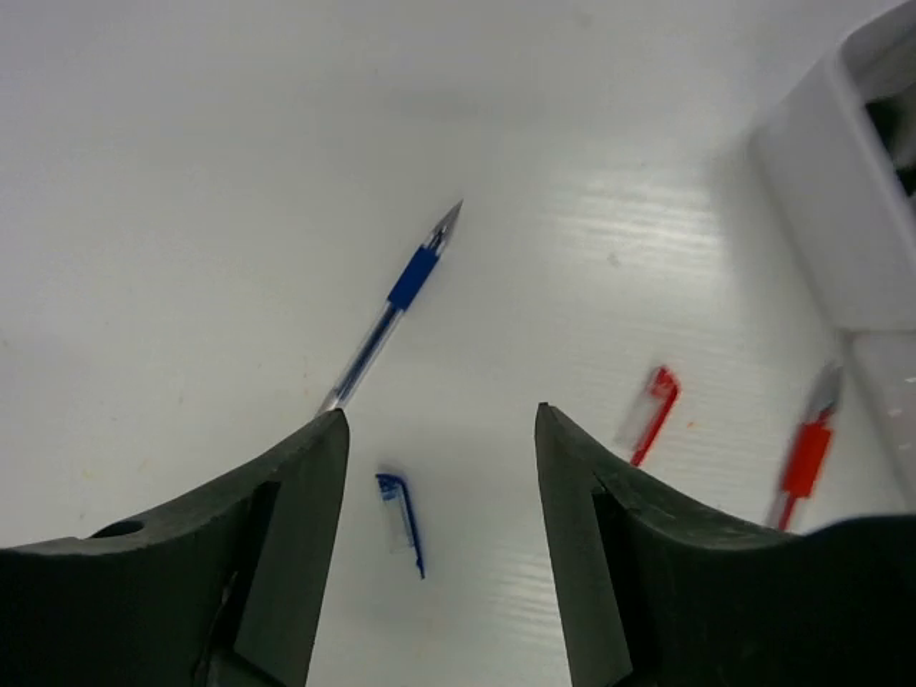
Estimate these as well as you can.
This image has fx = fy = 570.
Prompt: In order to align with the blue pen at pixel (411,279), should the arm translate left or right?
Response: left

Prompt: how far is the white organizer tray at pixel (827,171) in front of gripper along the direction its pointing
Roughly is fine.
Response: 8 centimeters

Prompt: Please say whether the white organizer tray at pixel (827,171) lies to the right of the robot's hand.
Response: yes

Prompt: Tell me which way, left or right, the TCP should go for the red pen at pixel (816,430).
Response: right

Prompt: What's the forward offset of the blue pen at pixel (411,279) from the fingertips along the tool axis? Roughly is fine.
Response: 10 centimeters

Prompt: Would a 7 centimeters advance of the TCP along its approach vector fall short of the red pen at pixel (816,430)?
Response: no

